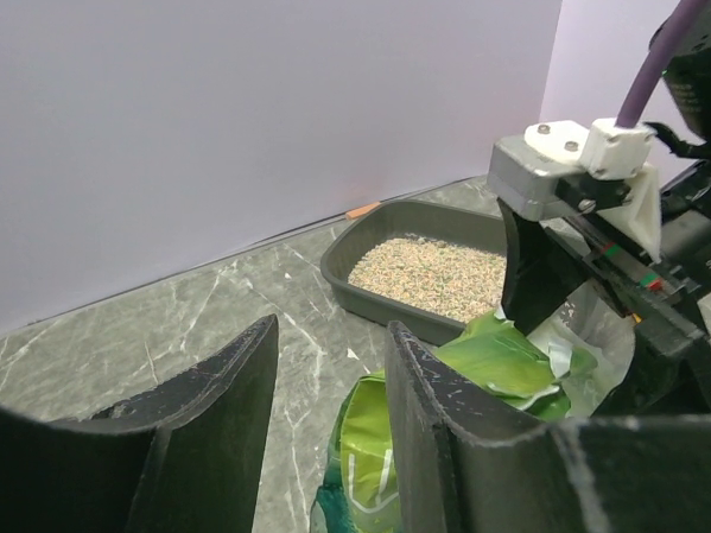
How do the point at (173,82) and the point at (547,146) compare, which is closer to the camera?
The point at (547,146) is closer.
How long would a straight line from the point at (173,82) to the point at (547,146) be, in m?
Around 0.571 m.
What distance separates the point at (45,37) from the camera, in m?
0.529 m.
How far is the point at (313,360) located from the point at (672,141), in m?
Roughly 0.438 m.
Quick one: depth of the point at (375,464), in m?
Roughly 0.229 m from the viewpoint.
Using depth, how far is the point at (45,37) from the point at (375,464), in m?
Looks like 0.597 m.
